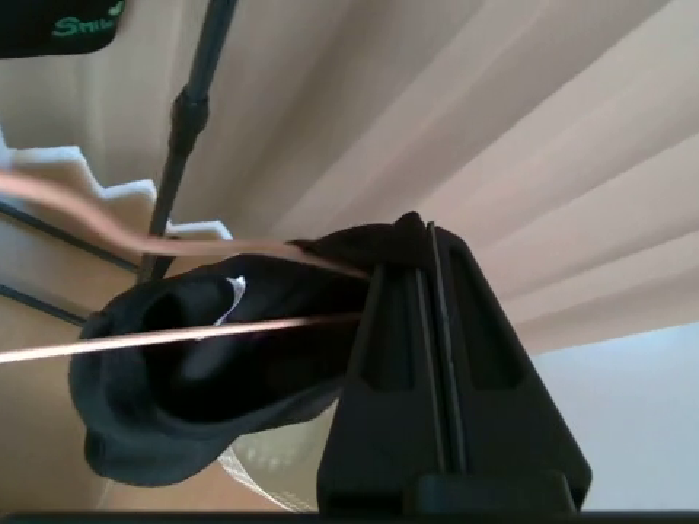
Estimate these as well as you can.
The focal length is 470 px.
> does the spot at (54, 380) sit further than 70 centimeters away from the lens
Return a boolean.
true
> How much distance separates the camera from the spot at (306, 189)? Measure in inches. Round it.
approximately 41 inches
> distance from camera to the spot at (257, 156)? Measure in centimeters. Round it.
approximately 100 centimeters
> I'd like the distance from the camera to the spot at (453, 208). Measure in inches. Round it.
approximately 36 inches
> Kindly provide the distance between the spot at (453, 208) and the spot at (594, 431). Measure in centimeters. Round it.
approximately 60 centimeters
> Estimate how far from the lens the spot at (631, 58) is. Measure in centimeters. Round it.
approximately 54 centimeters
